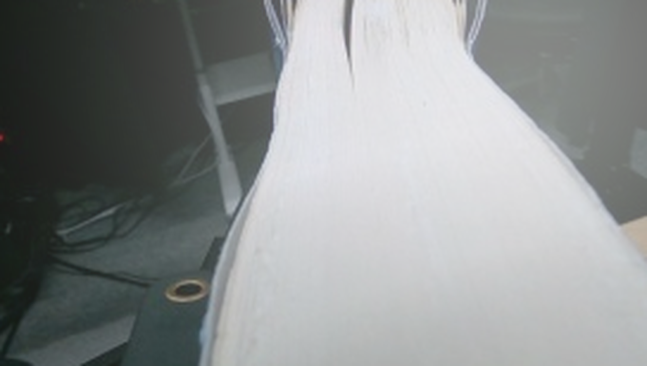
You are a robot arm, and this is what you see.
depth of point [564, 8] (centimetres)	168
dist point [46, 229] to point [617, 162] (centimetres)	174
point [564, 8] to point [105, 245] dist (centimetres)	167
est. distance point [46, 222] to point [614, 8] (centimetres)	174
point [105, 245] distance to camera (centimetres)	167
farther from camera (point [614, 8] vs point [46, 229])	point [46, 229]
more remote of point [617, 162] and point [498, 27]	point [498, 27]
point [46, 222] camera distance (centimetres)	169
